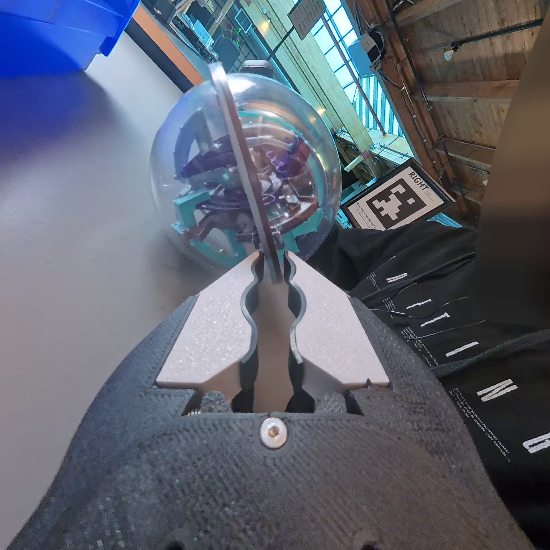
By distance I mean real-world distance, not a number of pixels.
<question>Measure the point at x=234, y=2 to the point at x=76, y=69, straight line.</question>
<answer>Roughly 6.72 m.</answer>
<question>Measure the point at x=365, y=196 to the point at x=434, y=209, straight line.</question>
<answer>Roughly 0.25 m.</answer>
<question>Measure the point at x=249, y=29 to the point at x=395, y=84, straight line.</question>
<answer>Roughly 3.17 m.</answer>
<question>Find the distance between the point at x=395, y=84 and the camera.</question>
<answer>Roughly 4.46 m.</answer>
